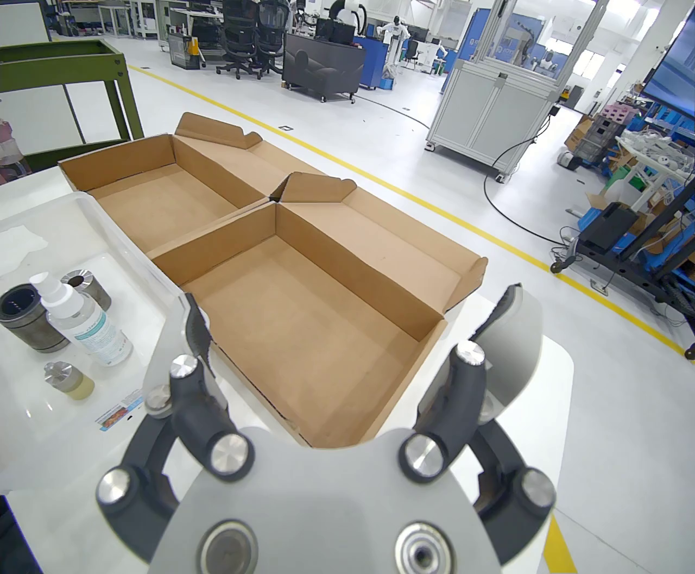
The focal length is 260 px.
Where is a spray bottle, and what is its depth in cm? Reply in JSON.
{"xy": [76, 313], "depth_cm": 22.6}
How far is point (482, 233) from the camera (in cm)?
182.6
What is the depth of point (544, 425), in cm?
32.3
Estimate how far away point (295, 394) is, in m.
0.30
